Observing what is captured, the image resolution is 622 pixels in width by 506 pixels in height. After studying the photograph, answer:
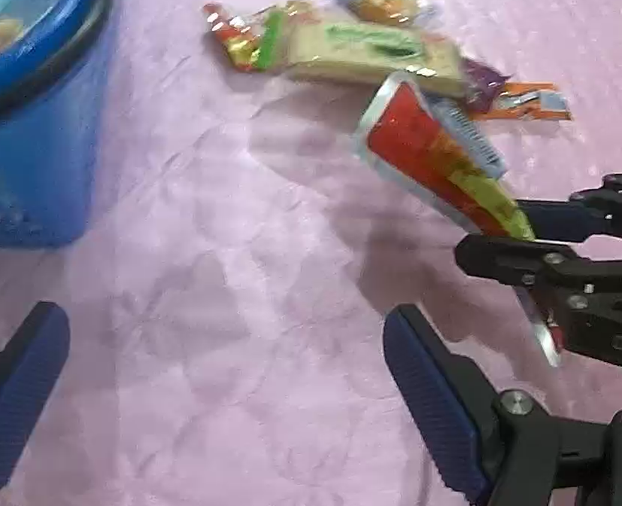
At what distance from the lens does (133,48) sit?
0.244m

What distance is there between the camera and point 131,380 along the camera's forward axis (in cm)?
17.6

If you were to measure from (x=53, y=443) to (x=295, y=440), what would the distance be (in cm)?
10.0

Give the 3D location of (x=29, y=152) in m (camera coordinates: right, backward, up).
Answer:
(-0.081, -0.114, 0.028)

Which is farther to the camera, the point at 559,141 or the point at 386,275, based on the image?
the point at 559,141

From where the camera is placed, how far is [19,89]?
7.7cm

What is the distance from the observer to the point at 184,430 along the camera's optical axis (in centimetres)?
17.5

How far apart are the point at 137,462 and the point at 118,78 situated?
202mm

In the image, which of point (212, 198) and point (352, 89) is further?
point (352, 89)

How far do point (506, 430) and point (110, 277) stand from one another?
0.170 metres

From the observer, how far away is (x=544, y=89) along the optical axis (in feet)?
0.953

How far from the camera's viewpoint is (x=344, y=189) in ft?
0.784

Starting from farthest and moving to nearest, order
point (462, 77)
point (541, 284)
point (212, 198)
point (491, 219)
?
point (462, 77) → point (212, 198) → point (491, 219) → point (541, 284)

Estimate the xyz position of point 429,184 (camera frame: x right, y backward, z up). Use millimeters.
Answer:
(50, -189, 27)

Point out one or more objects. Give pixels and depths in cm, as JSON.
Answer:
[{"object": "tabletop", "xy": [216, 353], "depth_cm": 19.0}]

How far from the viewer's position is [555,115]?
29.6 centimetres

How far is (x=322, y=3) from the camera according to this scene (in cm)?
30.1

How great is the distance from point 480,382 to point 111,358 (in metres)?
0.147
